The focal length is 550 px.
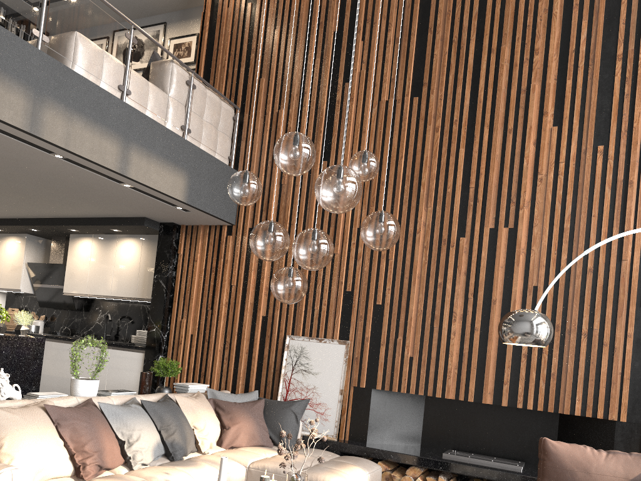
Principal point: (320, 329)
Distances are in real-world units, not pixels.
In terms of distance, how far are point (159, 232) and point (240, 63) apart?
2.19 meters

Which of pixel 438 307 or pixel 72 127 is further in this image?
pixel 438 307

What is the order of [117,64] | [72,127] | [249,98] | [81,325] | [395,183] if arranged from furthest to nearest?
1. [81,325]
2. [249,98]
3. [395,183]
4. [117,64]
5. [72,127]

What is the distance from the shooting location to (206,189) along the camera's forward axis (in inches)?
225

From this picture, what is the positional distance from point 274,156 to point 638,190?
11.2ft

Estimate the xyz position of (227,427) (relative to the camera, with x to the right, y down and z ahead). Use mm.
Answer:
(-837, 879, 4931)

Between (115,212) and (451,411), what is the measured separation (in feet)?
14.1

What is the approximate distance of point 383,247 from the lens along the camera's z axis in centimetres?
323

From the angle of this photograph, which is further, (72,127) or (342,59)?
(342,59)

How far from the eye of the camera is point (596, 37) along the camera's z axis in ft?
15.7

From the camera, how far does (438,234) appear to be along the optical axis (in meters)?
5.26

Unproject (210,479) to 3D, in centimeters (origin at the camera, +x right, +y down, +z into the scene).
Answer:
(-80, 108, 397)

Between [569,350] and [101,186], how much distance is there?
4.48m

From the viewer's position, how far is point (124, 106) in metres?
4.63

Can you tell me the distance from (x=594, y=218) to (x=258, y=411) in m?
3.44

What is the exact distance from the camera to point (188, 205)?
5548 millimetres

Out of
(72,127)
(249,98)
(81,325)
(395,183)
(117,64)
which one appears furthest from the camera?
(81,325)

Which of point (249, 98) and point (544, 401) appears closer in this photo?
point (544, 401)

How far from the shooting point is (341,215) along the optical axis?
5664 mm

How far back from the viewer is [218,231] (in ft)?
20.7

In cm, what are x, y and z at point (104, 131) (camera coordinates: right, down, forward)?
(-176, -161, 446)

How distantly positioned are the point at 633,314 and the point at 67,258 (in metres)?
6.73

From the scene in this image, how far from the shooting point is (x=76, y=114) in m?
4.20
